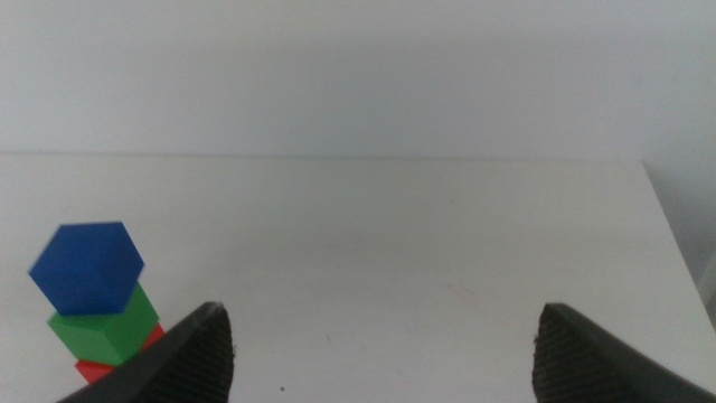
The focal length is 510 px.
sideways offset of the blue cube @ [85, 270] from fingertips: 19.9cm to the left
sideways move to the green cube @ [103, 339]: 19.5cm to the left
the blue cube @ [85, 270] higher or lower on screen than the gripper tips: higher
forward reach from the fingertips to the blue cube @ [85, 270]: 21.8cm
